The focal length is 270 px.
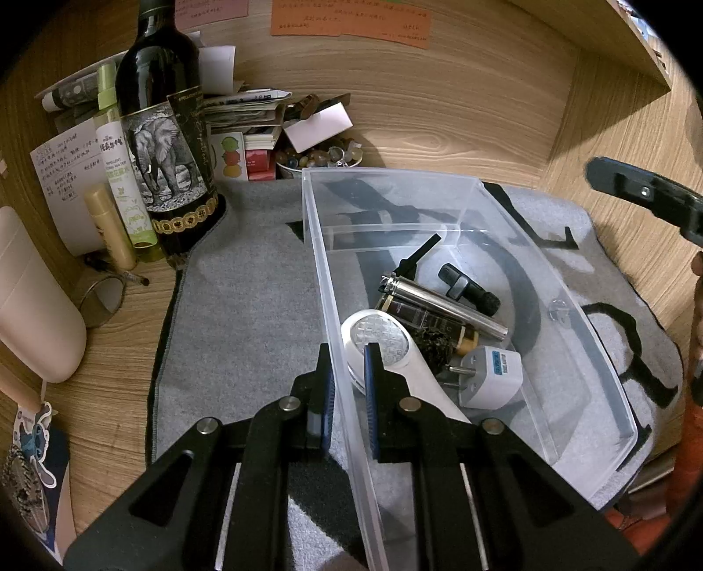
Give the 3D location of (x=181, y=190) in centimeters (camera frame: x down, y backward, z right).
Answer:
(-7.3, -17.0, -13.2)

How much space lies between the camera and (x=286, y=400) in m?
0.08

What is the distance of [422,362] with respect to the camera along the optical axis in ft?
0.47

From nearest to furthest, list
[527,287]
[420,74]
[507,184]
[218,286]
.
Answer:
[527,287], [218,286], [420,74], [507,184]

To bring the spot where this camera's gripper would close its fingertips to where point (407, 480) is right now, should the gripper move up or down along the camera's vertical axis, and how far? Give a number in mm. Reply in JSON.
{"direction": "down", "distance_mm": 81}

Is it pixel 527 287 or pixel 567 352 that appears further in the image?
pixel 527 287

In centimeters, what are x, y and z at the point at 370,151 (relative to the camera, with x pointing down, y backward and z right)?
(-20.1, -37.3, 2.8)

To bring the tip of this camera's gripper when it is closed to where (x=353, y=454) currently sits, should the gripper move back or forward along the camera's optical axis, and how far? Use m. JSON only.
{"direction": "back", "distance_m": 0.046}

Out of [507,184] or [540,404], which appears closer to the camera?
[540,404]

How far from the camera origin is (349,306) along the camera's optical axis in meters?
0.21

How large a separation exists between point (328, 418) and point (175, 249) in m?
0.21

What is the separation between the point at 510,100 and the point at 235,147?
0.44m

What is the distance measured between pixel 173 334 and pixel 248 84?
297 mm

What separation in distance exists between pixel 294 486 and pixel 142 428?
0.12m

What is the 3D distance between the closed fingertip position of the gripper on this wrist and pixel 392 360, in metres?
0.03

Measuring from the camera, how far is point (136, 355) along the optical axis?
0.543 feet

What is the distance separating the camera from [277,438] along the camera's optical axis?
6.3 cm

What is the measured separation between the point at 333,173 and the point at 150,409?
22.3 centimetres

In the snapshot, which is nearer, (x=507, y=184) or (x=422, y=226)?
(x=422, y=226)

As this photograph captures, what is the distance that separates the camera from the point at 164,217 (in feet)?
0.58

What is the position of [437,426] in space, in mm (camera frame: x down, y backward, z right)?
(41, -67, 24)

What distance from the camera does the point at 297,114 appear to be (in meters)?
0.25

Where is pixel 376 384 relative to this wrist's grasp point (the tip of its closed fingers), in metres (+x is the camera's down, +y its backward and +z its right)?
(0.001, 0.039, 0.009)

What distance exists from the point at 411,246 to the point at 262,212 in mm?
156

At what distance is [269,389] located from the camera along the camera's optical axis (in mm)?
158

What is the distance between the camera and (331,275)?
0.23 metres

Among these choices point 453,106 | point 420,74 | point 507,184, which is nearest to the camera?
point 420,74
